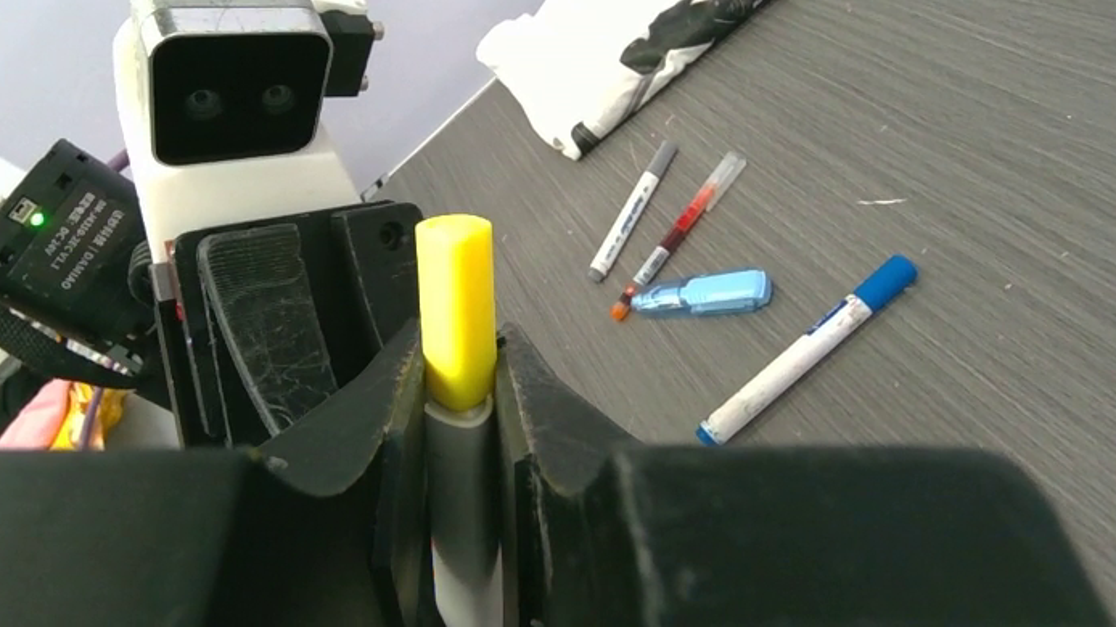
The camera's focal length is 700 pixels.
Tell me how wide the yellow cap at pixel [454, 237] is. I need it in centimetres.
Probably around 1.2 centimeters.

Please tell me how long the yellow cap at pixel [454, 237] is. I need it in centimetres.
I'd say 3.2 centimeters.

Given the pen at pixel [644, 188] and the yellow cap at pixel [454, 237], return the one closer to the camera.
The yellow cap sits closer.

